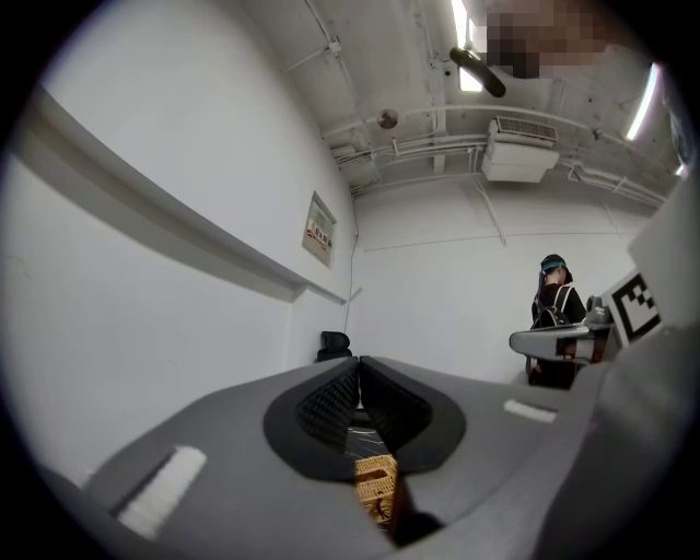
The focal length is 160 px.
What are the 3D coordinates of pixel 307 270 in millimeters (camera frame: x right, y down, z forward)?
(-298, -40, 1096)

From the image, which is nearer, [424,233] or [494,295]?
[494,295]

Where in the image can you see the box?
(376, 488)

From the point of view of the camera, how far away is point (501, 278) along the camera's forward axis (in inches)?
51.87

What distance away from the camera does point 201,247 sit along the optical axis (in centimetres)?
57.0

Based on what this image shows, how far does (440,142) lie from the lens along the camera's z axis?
1424 millimetres

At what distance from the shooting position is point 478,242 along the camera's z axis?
1.508 meters

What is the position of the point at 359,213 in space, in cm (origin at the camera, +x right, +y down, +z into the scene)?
(10.5, -85.6, 214.9)

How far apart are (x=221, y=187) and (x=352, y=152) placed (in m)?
1.578

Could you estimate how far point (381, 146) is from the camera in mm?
1592

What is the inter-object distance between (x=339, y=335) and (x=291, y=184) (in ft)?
4.054

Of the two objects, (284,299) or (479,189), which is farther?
(479,189)

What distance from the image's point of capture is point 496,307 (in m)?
1.263

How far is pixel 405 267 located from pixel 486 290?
33.94 inches

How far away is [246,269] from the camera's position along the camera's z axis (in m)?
0.802

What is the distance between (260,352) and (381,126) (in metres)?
1.989

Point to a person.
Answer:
[556,321]

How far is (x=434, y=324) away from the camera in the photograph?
4.699ft

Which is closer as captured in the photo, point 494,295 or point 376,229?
point 494,295
